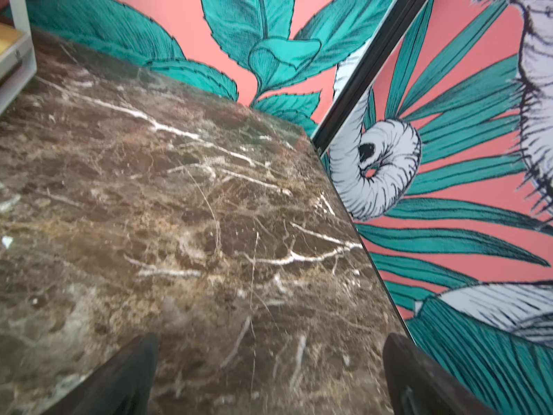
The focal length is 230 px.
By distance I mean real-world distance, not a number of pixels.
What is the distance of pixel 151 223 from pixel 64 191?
73mm

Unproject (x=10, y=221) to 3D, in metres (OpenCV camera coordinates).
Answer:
(-0.191, 0.009, 0.159)

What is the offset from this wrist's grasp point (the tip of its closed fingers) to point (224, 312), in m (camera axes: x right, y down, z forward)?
(-0.038, 0.028, 0.096)

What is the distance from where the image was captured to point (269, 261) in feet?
0.80

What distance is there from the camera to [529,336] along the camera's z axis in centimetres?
23.6

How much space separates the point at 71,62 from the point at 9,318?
1.036 ft

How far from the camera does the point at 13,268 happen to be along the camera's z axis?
144 millimetres

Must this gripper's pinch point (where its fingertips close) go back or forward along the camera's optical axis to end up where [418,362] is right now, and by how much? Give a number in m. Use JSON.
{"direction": "back", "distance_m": 0.020}

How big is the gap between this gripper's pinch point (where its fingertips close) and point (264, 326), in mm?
112

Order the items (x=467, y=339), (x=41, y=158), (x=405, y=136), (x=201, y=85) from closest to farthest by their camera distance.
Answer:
(x=41, y=158) < (x=467, y=339) < (x=405, y=136) < (x=201, y=85)

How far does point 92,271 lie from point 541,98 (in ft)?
1.48

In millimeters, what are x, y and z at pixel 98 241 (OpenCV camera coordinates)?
(-141, 26, 178)

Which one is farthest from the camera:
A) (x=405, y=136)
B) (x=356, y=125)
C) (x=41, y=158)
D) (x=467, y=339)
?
(x=356, y=125)

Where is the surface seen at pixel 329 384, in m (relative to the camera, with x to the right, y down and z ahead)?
(0.044, 0.137, 0.191)

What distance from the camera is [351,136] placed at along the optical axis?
49.8 centimetres

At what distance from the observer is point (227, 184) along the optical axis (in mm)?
291

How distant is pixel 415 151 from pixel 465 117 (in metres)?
0.07

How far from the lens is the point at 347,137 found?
51.1 centimetres

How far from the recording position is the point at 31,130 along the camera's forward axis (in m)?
0.21

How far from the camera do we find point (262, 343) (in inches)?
7.35

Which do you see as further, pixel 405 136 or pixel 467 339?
pixel 405 136

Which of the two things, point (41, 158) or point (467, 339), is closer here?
point (41, 158)

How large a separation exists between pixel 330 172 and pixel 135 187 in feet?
1.36

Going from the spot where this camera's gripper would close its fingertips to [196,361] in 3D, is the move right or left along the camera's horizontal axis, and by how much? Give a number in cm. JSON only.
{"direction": "left", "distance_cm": 5.2}

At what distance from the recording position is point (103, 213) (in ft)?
0.64

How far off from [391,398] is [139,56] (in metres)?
0.50
